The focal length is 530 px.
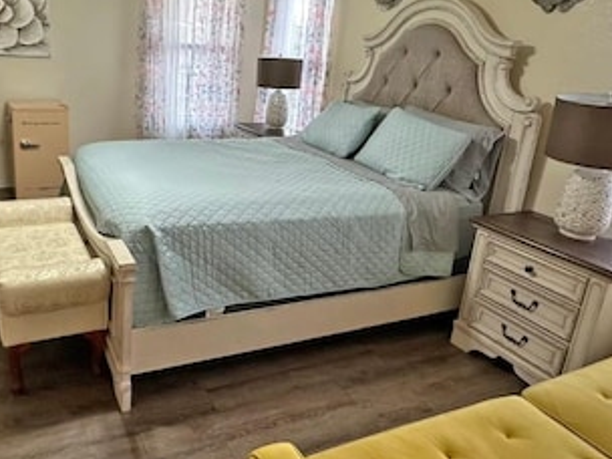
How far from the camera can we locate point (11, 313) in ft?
5.96

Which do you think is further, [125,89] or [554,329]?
[125,89]

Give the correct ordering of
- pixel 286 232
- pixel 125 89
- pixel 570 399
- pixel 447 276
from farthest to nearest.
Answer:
pixel 125 89 → pixel 447 276 → pixel 286 232 → pixel 570 399

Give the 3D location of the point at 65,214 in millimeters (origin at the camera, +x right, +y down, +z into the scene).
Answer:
(-1230, -77, 2531)

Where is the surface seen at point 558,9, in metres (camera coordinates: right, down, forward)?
(1.17, -1.06, 2.68)

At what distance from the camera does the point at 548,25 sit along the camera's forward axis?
2736 millimetres

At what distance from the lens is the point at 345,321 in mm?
2541

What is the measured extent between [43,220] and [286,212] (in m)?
1.24

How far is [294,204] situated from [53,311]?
1.08 metres

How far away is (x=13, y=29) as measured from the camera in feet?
12.6

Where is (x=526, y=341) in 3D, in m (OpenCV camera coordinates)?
(0.91, 0.47, 2.48)

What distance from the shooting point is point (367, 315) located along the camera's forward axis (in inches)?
102

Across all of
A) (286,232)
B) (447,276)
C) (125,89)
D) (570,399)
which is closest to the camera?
(570,399)

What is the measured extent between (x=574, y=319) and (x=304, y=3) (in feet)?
10.6

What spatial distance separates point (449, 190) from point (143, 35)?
9.77 feet

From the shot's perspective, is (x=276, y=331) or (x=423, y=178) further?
(x=423, y=178)

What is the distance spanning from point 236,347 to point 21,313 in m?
0.87

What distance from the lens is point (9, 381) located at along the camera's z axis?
6.66 feet

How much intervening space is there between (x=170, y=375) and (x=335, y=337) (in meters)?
0.88

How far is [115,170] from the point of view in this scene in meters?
2.49

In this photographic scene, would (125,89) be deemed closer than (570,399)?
No

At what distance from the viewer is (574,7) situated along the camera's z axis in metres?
2.62

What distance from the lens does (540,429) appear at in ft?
5.08
